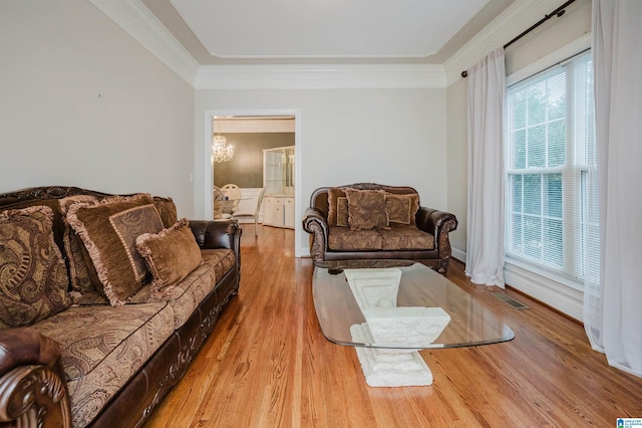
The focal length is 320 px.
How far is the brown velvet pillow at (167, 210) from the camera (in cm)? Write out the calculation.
Endpoints: (157, 196), (169, 227)
Actual size ≈ 25.7 cm
Apparent size = √((169 − 157)² + (227 − 196)²) = 33 px
Depth = focal length × actual size / apparent size = 320 × 25.7 / 33 = 249.2 cm
